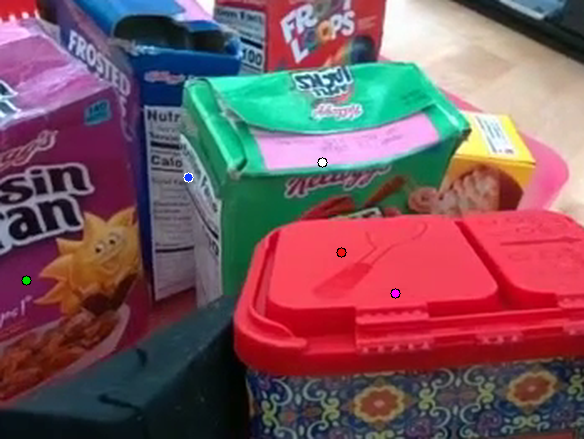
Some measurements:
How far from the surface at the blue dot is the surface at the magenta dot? About 0.101 m.
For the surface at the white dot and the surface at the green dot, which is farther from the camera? The surface at the green dot is farther.
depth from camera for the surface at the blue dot The depth is 0.164 m.
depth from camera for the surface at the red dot 0.088 m, roughly.
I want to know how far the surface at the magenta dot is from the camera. Looks like 0.075 m.
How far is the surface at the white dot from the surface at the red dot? They're about 0.058 m apart.
